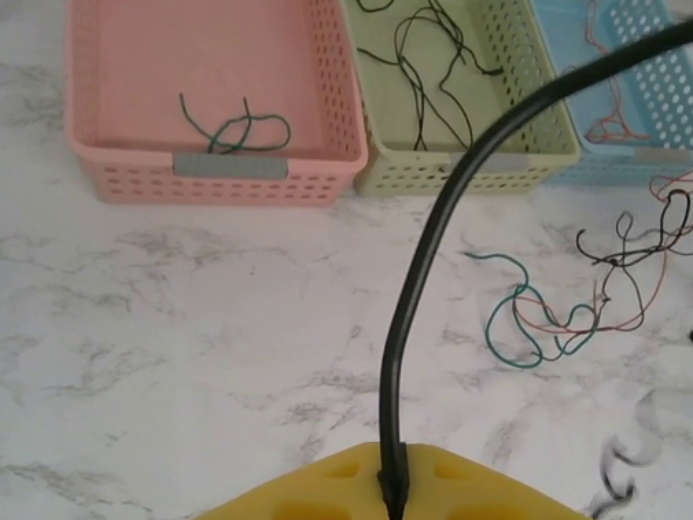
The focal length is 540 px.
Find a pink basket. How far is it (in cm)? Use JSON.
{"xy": [220, 43], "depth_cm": 50.7}
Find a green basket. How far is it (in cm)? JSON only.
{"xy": [491, 11], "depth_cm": 60.4}
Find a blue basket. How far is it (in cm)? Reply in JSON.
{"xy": [664, 104], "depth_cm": 64.7}
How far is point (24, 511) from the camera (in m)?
0.341
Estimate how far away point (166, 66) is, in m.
0.480
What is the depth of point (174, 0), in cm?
50.6
